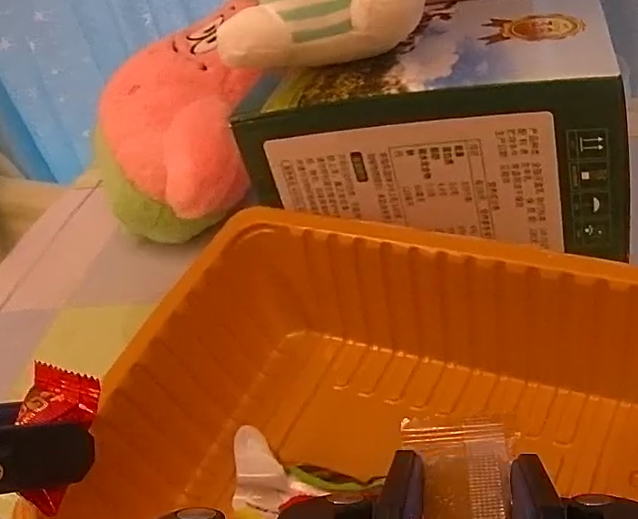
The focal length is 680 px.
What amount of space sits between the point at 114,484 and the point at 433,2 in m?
0.343

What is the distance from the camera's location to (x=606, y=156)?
0.310 m

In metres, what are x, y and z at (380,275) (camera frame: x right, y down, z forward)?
(0.030, 0.008, 0.335)

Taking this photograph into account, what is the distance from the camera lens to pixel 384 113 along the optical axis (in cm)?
33.1

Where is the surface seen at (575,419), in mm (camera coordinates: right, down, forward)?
(117, 74, 291)

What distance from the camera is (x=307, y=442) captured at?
1.087 feet

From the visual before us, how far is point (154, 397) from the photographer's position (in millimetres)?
326

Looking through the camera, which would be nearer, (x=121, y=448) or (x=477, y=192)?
(x=121, y=448)

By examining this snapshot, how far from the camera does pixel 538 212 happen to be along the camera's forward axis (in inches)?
13.45

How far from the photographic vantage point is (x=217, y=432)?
350 millimetres

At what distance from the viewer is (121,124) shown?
474 millimetres

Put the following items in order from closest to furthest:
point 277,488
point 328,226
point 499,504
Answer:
point 499,504
point 277,488
point 328,226

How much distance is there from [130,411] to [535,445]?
192 millimetres

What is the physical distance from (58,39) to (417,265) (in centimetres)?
99.1

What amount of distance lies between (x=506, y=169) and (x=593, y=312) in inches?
3.62

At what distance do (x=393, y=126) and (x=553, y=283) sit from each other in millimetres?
114

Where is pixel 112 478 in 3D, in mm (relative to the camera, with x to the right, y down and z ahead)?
(-102, 101, 303)

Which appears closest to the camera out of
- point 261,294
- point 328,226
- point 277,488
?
point 277,488

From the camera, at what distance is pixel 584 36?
0.329 m

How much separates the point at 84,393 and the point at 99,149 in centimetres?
33.1

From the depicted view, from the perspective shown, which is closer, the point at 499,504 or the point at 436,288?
the point at 499,504

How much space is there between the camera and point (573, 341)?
289 mm
